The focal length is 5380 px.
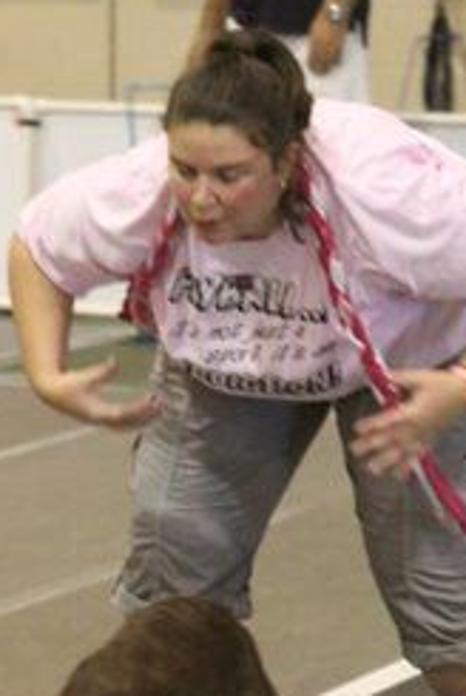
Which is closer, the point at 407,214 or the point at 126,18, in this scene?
the point at 407,214

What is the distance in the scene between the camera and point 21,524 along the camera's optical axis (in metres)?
12.6

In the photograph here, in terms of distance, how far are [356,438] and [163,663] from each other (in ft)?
1.33

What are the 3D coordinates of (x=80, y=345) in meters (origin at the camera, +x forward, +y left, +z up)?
(16.96, 0.48, 0.01)

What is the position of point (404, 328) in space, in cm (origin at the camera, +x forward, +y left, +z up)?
(753, -24, 3)

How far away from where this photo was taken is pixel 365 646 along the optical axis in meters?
10.6

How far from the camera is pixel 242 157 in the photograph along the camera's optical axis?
22.9 ft

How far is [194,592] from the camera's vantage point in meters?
7.81

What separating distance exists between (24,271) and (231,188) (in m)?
0.66

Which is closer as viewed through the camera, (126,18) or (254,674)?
(254,674)

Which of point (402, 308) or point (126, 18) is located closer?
point (402, 308)

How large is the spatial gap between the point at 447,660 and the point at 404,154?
91 cm

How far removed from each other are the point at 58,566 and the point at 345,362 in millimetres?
4457

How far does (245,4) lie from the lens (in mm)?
16589

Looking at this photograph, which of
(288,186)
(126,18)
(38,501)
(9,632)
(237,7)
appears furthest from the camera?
(126,18)

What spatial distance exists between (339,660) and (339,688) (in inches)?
14.1

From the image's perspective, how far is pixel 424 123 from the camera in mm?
17052

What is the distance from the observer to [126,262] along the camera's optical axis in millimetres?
7520

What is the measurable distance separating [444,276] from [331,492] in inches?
232

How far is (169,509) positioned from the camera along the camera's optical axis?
781 centimetres

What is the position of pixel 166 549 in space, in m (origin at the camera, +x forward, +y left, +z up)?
(7.82, 0.10, -0.29)

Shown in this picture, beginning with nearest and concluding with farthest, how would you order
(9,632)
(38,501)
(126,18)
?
(9,632)
(38,501)
(126,18)

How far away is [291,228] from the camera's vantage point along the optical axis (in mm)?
7331
